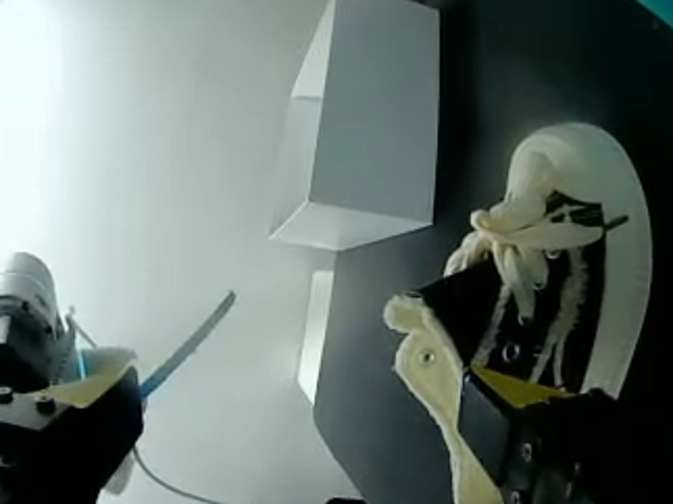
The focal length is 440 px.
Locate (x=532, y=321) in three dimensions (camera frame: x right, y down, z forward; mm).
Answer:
(96, 35, 197)

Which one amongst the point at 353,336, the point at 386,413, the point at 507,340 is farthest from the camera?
the point at 353,336

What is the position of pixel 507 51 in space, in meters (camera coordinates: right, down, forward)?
(0.162, -0.182, 0.354)

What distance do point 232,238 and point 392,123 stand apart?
128.2cm

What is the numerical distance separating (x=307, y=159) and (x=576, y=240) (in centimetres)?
68.7

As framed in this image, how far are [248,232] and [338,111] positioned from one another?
4.183 ft

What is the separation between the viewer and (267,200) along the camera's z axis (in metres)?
1.700

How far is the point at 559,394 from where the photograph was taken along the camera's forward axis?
3.52 inches

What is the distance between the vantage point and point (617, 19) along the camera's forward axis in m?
0.216

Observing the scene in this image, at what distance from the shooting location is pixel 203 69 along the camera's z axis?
5.372 ft

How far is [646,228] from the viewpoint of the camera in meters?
0.190

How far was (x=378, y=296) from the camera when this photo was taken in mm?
605

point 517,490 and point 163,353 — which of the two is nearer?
point 517,490

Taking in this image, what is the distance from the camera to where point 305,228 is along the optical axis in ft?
1.948

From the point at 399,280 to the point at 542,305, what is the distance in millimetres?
348

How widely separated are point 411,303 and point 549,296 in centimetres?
7.0

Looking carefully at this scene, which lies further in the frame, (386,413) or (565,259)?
(386,413)

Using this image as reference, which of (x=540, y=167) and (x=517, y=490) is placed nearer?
(x=517, y=490)

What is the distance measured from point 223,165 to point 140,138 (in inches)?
14.23

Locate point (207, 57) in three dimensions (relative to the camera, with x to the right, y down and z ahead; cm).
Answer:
(-53.2, -80.9, 164.1)

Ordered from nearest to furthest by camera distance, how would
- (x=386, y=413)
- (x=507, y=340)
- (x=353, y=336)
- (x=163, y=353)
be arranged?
(x=507, y=340) < (x=386, y=413) < (x=353, y=336) < (x=163, y=353)

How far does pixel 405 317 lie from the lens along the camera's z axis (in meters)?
0.217

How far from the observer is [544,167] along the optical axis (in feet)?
0.684
